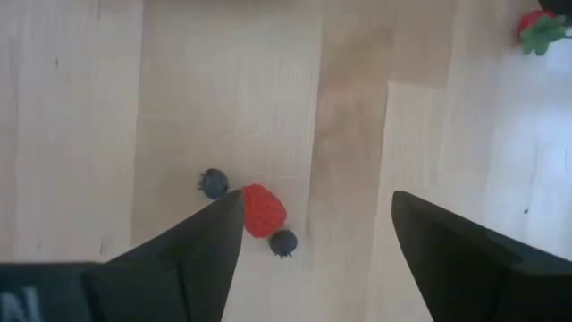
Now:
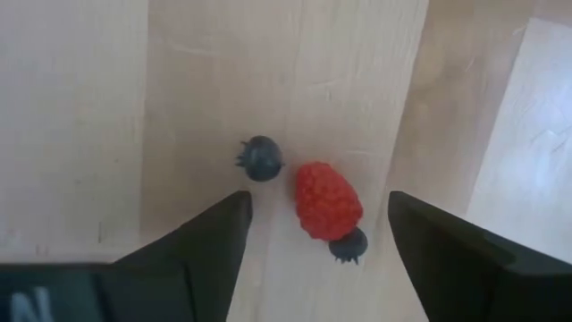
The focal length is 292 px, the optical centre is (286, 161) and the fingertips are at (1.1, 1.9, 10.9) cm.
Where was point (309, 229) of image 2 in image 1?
[251, 231]
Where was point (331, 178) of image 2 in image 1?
[264, 195]
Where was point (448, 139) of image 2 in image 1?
[349, 164]
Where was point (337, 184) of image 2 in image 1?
[269, 199]
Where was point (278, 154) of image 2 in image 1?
[225, 180]
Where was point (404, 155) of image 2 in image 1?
[318, 177]
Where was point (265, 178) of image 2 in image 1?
[216, 195]
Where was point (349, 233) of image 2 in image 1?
[279, 233]
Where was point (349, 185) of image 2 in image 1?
[277, 199]
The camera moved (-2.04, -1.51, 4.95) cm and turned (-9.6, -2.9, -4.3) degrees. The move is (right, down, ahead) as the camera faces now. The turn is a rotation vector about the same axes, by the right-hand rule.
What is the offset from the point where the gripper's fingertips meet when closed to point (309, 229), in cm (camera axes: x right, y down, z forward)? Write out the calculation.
Same point in image 1: (251, 231)
Lens distortion: small
Corrected for the turn = (251, 231) rotated by (9.6, 2.9, 4.3) degrees = (263, 178)
Disparity in y = 178 - 229 = -51 px
Pixels from centre = 178 - 161 = 17 px
Depth = (focal length * move down - pixels from centre * move ahead) / disparity = (292 * (-1.51) - 17 * 4.95) / (-51) = (-440.92 - 84.15) / (-51) = -525.07 / (-51) = 10.3 cm
Right of the camera = (x - centre x) * depth / focal length = (309 - 286) * 10.3 / 292 = 0.8 cm
Down from the camera = (y - centre y) * depth / focal length = (229 - 161) * 10.3 / 292 = 2.4 cm
Offset = (right, down, depth) - fingertips = (0.8, 2.4, 10.3) - (1.1, 1.9, 10.9) = (-0.3, 0.5, -0.6) cm
Between the fingers? yes
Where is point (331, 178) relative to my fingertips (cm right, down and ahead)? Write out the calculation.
Same point in image 1: (264, 195)
Lens distortion: small
Corrected for the turn = (264, 195) rotated by (9.6, 2.9, 4.3) degrees = (278, 145)
Disparity in x = 278 - 331 = -53 px
Pixels from centre = 278 - 286 = -8 px
Depth = (focal length * move right - pixels from centre * move ahead) / disparity = (292 * (-2.04) - (-8) * 4.95) / (-53) = (-595.68 - (-39.6)) / (-53) = -556.08 / (-53) = 10.5 cm
Right of the camera = (x - centre x) * depth / focal length = (331 - 286) * 10.5 / 292 = 1.6 cm
Down from the camera = (y - centre y) * depth / focal length = (178 - 161) * 10.5 / 292 = 0.6 cm
Offset = (right, down, depth) - fingertips = (1.6, 0.6, 10.5) - (1.1, 1.9, 10.9) = (0.5, -1.3, -0.4) cm
Between the fingers? maybe
